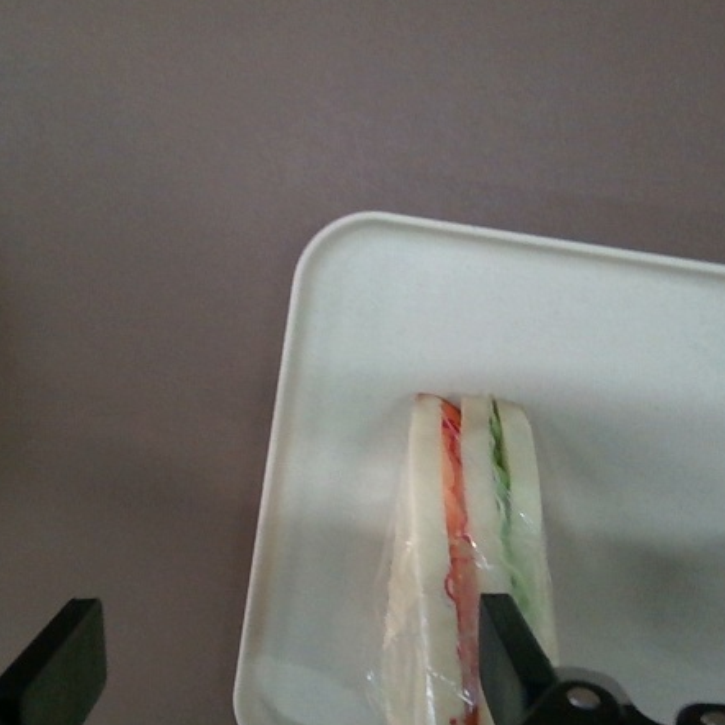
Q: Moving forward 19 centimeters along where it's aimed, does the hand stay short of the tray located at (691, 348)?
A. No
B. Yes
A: A
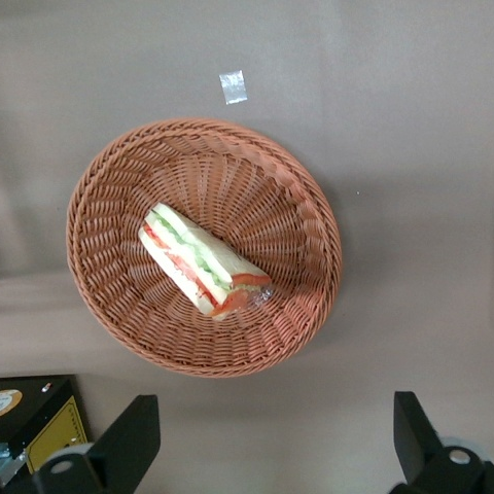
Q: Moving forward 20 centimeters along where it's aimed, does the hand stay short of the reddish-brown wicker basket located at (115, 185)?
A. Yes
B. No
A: A
